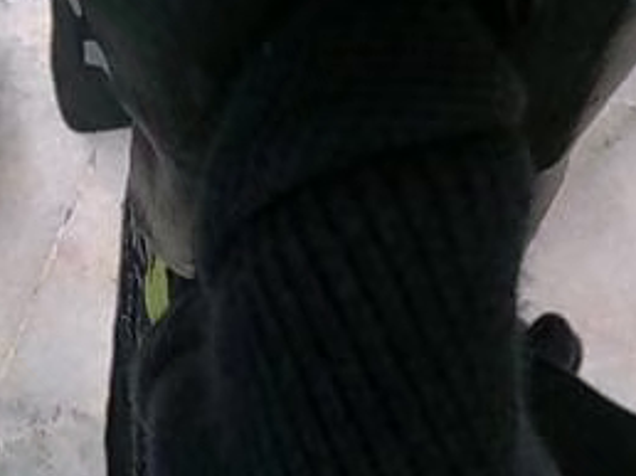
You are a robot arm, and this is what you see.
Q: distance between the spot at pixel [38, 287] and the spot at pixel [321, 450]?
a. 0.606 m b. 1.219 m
a.
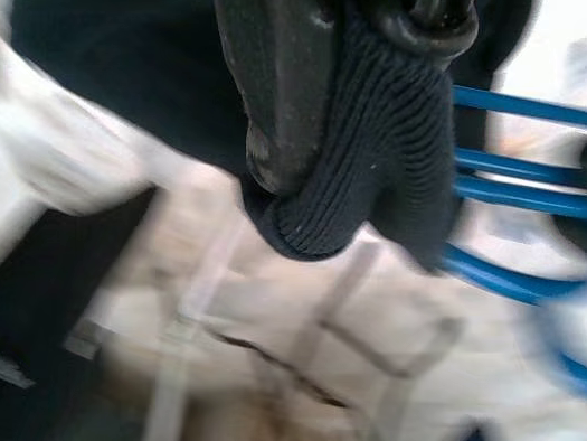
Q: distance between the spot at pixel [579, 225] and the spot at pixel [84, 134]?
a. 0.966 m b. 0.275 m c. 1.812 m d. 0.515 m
a.
